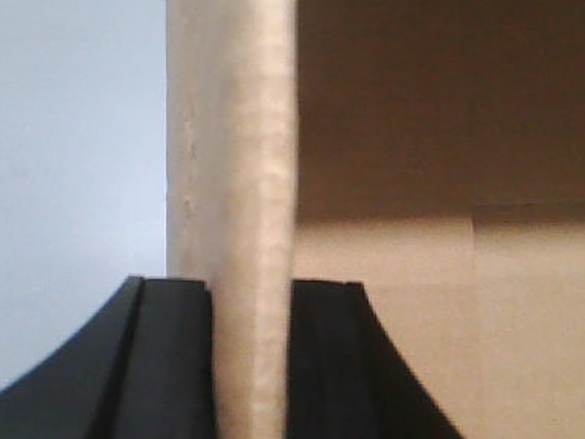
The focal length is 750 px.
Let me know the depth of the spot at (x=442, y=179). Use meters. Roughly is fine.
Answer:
Roughly 0.43 m.
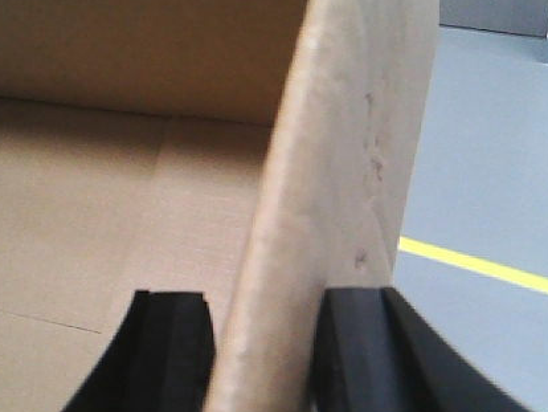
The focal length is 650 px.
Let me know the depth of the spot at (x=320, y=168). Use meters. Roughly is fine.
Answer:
Roughly 0.11 m.
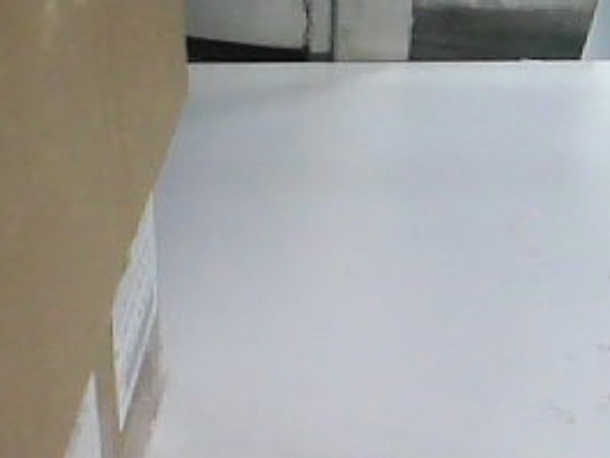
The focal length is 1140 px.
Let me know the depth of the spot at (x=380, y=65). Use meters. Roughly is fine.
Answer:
Roughly 0.71 m.
